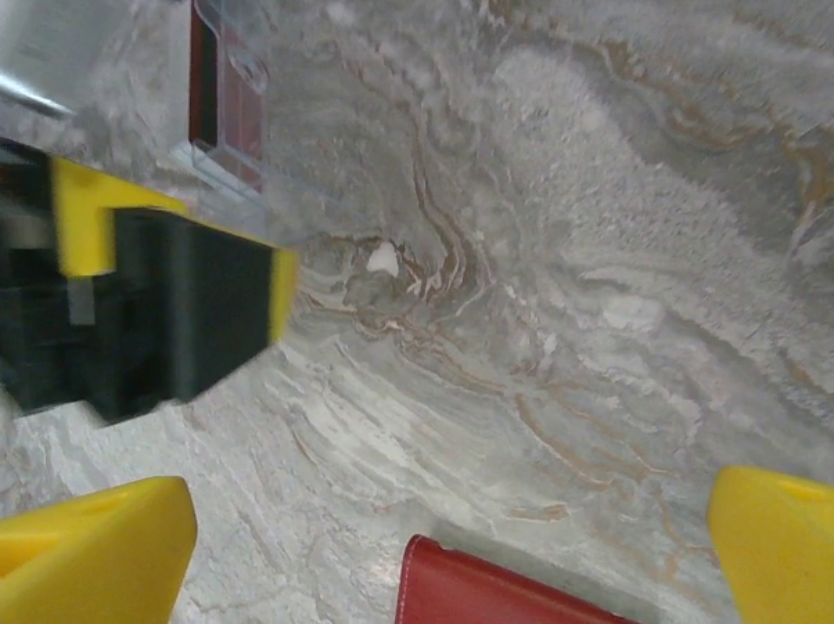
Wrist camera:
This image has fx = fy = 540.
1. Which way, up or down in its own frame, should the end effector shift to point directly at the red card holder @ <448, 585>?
down
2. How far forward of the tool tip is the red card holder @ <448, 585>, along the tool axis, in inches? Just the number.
3.2
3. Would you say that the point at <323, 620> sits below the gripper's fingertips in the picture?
yes
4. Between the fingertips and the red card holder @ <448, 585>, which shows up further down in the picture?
the red card holder @ <448, 585>
